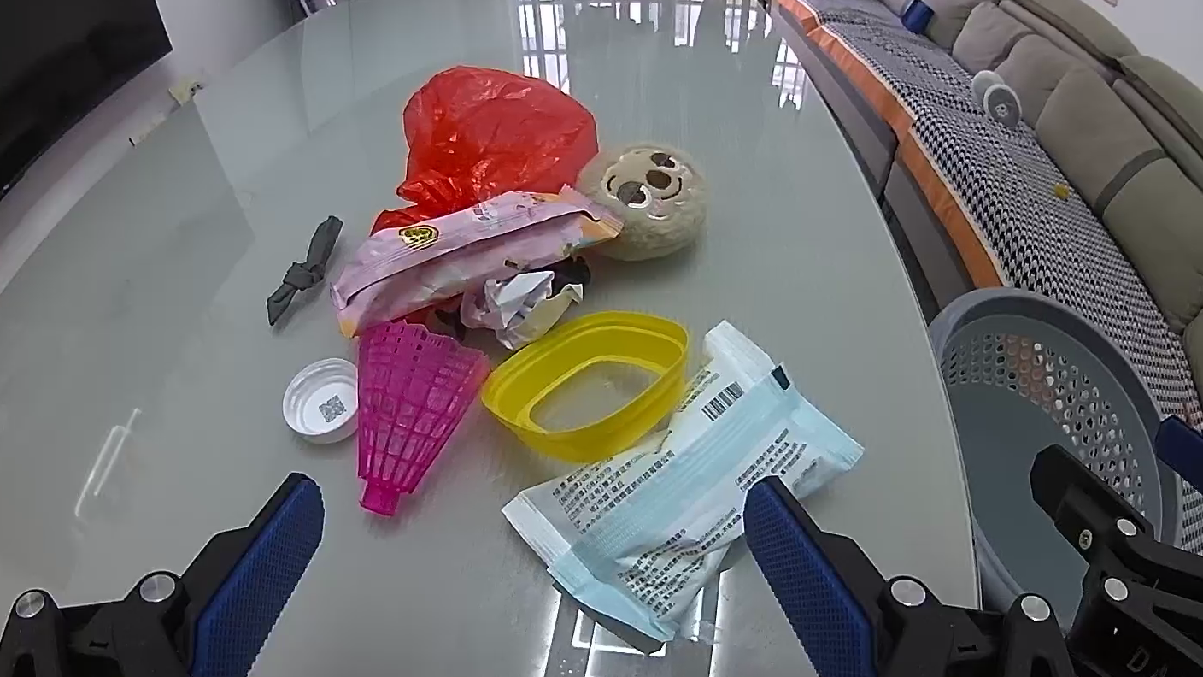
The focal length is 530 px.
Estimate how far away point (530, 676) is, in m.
0.147
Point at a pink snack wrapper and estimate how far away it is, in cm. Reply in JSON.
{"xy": [413, 267], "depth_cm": 19.4}
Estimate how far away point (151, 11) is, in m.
1.022
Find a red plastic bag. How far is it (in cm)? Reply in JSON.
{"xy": [484, 132], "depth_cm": 23.7}
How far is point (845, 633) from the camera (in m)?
0.061
